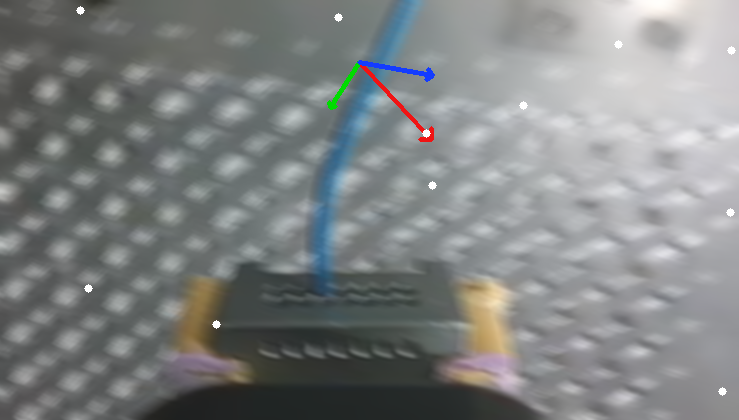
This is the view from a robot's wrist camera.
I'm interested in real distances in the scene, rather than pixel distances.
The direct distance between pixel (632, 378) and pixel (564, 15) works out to 13.5 centimeters.
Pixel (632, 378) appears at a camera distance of 26.3 centimeters.
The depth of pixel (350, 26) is 21.7 centimeters.
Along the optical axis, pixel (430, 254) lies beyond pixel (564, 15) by 3.7 centimeters.
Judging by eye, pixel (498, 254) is 24.6 centimeters from the camera.
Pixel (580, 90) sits 22.0 centimeters from the camera.
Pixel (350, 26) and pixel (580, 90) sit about 7.3 centimeters from each other.
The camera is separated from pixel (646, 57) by 21.5 centimeters.
